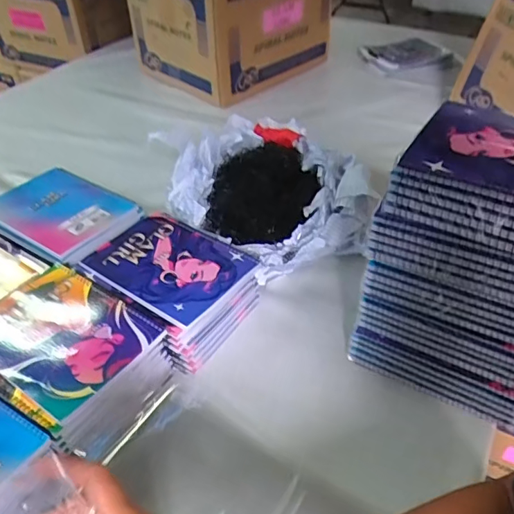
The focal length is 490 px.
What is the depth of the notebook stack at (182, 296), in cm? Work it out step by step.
Edge pixels: (131, 225), (233, 331)
Actual size ≈ 20.2 cm
Apparent size = √((233 − 131)² + (331 − 225)²) = 147 px
Distance = focal length × actual size ÷ apparent size = 490 × 20.2 ÷ 147 = 67.3 cm
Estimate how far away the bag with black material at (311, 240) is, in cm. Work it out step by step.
Edge pixels: (167, 199), (378, 199)
Actual size ≈ 34.6 cm
Apparent size = 378 − 167 = 211 px
Distance = focal length × actual size ÷ apparent size = 490 × 34.6 ÷ 211 = 80.4 cm
